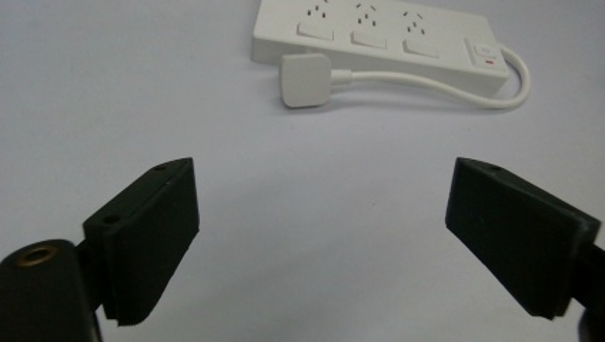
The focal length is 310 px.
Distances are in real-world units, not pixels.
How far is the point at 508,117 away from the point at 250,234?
23.5 centimetres

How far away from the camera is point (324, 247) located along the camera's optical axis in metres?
0.185

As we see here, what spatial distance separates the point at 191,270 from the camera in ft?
0.553

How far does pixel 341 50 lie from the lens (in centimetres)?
24.3

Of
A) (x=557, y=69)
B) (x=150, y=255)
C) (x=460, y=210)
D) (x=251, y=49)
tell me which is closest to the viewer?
(x=150, y=255)

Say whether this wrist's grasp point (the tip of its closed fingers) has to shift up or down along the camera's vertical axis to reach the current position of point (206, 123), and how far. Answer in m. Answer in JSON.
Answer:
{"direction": "up", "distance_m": 0.036}

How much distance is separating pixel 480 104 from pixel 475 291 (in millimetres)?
151

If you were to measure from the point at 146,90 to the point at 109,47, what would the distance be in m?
0.058

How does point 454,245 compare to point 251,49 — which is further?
point 251,49

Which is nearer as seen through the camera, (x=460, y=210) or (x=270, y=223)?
(x=460, y=210)

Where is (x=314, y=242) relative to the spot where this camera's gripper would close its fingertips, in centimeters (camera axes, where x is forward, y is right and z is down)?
(7.3, -0.3, 4.1)

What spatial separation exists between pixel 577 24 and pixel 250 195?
1.417 feet

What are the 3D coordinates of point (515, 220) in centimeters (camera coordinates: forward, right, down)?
(7.8, 5.4, 1.2)

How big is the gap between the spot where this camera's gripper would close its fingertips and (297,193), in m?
0.091

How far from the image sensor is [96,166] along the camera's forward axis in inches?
7.55

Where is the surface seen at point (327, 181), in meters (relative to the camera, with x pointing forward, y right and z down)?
(0.208, 0.017, 0.007)

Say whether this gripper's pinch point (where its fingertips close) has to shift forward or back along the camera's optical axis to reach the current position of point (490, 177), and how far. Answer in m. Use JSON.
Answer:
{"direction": "back", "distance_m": 0.026}

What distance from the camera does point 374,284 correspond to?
17.7 cm

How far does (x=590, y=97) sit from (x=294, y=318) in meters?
0.338

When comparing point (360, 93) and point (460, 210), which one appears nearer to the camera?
point (460, 210)

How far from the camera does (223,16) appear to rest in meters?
0.284

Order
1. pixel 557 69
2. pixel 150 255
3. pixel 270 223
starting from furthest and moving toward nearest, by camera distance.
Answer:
pixel 557 69
pixel 270 223
pixel 150 255

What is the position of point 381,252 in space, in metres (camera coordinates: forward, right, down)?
(0.187, 0.048, 0.050)

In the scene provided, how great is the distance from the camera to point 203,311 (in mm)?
159

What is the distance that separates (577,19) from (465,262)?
0.372 metres

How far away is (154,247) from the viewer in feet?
0.249

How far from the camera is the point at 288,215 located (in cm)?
19.2
